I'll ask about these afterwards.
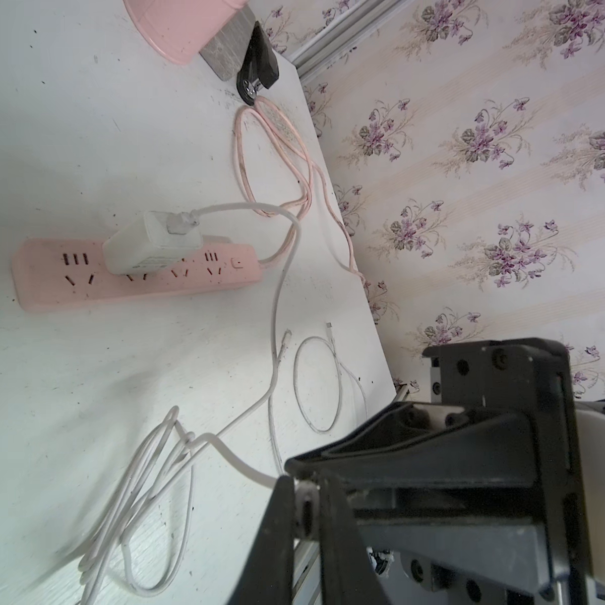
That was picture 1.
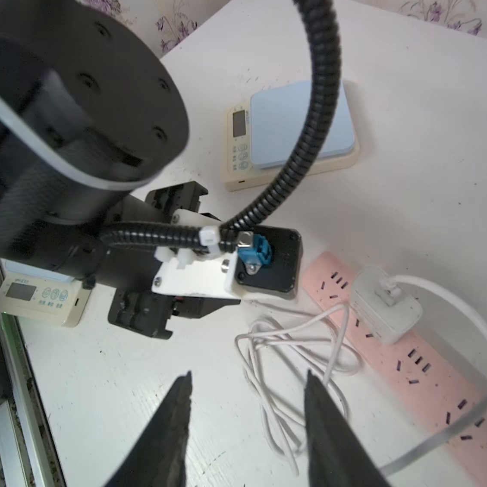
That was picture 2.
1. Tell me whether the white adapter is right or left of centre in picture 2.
right
